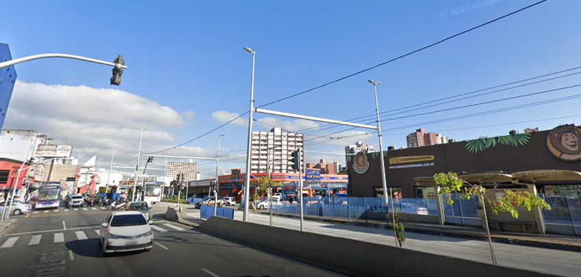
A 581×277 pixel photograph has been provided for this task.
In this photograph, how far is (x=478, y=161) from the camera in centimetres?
2628

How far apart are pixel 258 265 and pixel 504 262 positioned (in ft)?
27.7

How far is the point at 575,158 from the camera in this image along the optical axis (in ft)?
69.1

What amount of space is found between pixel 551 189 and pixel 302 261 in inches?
1090

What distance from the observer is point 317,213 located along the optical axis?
26969 mm

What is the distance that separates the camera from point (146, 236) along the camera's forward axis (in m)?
9.95

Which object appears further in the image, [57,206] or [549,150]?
[57,206]

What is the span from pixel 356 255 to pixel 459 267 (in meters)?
3.02

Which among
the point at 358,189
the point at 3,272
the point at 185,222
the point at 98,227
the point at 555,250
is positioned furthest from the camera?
the point at 358,189

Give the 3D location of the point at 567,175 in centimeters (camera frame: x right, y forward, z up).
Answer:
(1544, 1433, -206)

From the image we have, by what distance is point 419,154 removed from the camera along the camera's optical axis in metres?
30.5

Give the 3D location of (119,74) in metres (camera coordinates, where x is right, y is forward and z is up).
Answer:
(-6.15, 9.24, 2.31)

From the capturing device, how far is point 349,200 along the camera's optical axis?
86.9ft

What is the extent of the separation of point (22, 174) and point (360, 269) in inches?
2539

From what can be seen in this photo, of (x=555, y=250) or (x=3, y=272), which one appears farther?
(x=555, y=250)

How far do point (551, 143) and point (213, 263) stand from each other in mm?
28953

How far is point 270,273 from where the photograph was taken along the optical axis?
25.3ft

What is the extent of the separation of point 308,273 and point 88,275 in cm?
639

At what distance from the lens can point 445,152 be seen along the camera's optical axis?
28484 millimetres

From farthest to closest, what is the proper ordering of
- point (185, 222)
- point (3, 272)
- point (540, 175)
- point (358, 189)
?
point (358, 189)
point (185, 222)
point (540, 175)
point (3, 272)

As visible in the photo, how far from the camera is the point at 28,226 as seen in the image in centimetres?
1927

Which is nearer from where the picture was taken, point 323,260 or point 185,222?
point 323,260

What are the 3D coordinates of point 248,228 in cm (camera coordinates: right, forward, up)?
(-222, 1370, -478)
